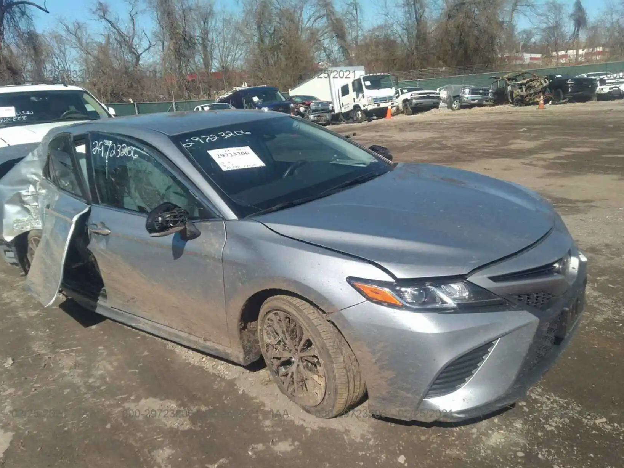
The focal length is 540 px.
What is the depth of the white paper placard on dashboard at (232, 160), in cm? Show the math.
Edges: (207, 151), (265, 166)
True size ≈ 38.4 cm
Size in pixels = √((265 − 207)² + (166 − 151)²) = 60 px
Distance = focal length × true size / size in pixels = 540 × 38.4 / 60 = 345.6 cm
